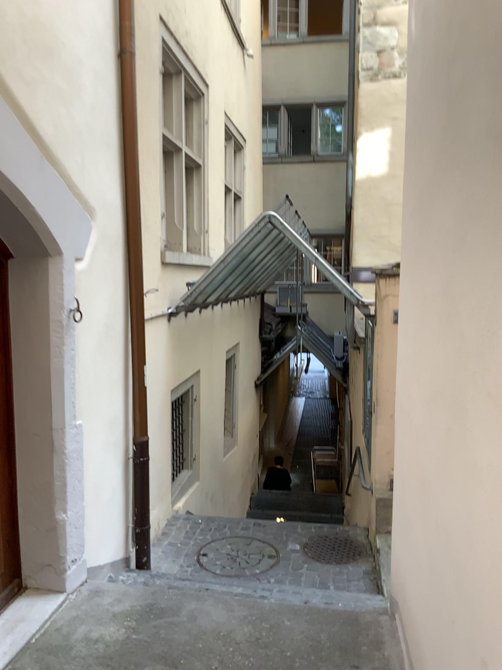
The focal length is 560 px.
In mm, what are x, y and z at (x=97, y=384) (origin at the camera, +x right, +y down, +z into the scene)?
(-939, 312, 3363)

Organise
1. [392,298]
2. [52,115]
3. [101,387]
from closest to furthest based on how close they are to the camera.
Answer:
[52,115]
[101,387]
[392,298]

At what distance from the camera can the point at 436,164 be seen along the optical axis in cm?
201

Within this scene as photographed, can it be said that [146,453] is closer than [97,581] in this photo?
No

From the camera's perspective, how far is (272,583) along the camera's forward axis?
11.6 ft

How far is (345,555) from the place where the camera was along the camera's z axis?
4.57 m

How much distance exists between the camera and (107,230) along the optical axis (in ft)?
11.2

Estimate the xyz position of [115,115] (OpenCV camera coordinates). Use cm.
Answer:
(-86, -137, 350)

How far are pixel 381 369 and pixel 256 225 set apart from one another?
1.64 metres

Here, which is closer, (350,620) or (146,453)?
(350,620)

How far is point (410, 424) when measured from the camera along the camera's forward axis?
2.53m

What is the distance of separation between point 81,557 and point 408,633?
182 centimetres

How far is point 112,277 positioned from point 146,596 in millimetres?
1859

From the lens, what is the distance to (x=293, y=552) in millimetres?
4621

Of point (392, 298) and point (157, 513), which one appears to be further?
point (157, 513)

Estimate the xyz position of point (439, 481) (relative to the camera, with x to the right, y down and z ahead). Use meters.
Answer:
(0.64, 0.50, 1.89)

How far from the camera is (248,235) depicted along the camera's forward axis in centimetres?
489

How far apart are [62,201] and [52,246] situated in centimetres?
24

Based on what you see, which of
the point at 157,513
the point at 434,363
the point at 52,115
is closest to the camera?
the point at 434,363

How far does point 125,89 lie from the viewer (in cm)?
356

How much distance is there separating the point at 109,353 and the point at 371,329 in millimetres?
2188

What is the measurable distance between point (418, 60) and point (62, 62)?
171cm

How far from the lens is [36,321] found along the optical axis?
9.21 ft
